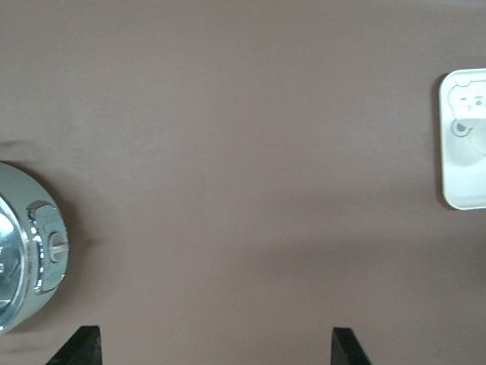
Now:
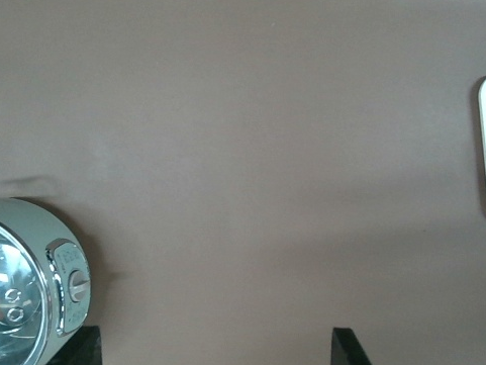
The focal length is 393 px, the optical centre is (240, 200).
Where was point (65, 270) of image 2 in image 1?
[45, 230]
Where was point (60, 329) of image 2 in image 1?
[37, 287]
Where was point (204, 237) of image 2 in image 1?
[181, 208]
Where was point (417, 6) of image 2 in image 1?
[390, 4]
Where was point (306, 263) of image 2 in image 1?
[276, 237]
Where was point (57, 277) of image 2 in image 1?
[37, 238]
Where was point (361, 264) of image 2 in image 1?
[326, 240]
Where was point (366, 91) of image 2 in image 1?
[339, 79]
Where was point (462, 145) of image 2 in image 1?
[422, 135]
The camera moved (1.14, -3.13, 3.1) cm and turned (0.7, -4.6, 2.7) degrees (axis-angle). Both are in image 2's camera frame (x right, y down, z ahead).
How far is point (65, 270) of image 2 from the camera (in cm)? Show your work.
Same point in image 1: (45, 230)
Lens distortion: small
Corrected for the turn = (45, 230) rotated by (-0.7, 4.6, -2.7) degrees = (84, 242)
Disparity in y = 242 - 270 = -28 px
Pixels from centre = 242 - 200 = 42 px
Depth = (focal length × move down - pixels from centre × move ahead) / disparity = (393 × (-3.13) - 42 × 3.1) / (-28) = (-1230.09 - 130.2) / (-28) = -1360.29 / (-28) = 48.6 cm
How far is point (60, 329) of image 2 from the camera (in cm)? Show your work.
Same point in image 1: (37, 287)
Lens distortion: small
Corrected for the turn = (37, 287) rotated by (-0.7, 4.6, -2.7) degrees = (79, 297)
Disparity in y = 297 - 329 = -32 px
Pixels from centre = 297 - 200 = 97 px
Depth = (focal length × move down - pixels from centre × move ahead) / disparity = (393 × (-3.13) - 97 × 3.1) / (-32) = (-1230.09 - 300.7) / (-32) = -1530.79 / (-32) = 47.8 cm
